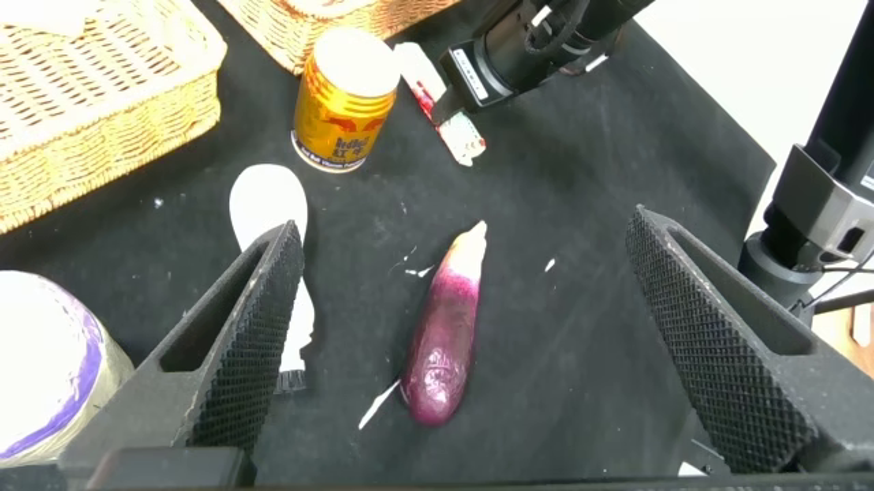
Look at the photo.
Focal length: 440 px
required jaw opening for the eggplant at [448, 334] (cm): 3.5
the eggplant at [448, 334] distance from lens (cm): 28.8
